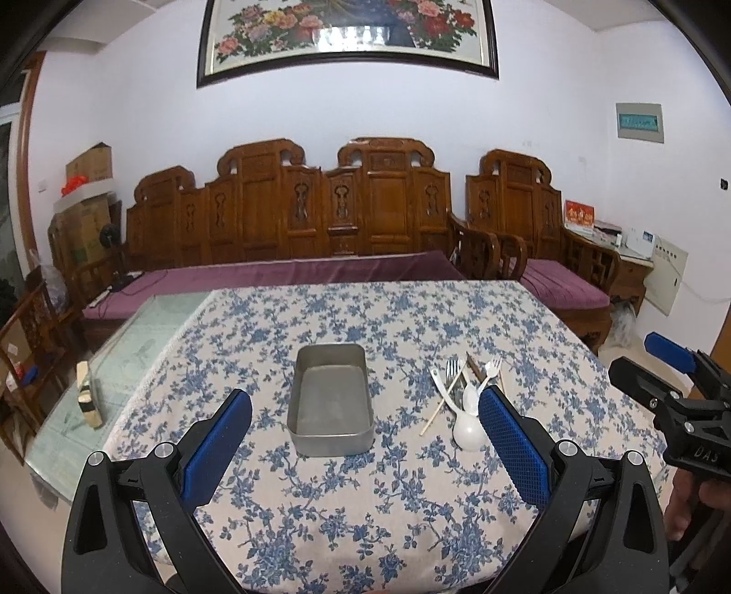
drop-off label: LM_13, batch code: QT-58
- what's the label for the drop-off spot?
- it's LM_13
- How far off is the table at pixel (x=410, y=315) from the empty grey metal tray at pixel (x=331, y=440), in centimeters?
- 43.5 cm
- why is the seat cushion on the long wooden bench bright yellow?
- it isn't yellow, the cushion on the bench is purple.
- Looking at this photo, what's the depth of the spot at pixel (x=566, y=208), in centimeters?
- 141.0 cm
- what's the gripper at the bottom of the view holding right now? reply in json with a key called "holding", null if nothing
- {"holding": null}
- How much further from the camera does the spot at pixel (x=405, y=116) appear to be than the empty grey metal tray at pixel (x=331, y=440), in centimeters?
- 91.6 cm
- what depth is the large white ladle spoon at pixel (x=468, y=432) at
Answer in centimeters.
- 36.7 cm
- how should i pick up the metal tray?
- grip it by a side wall and keep it level
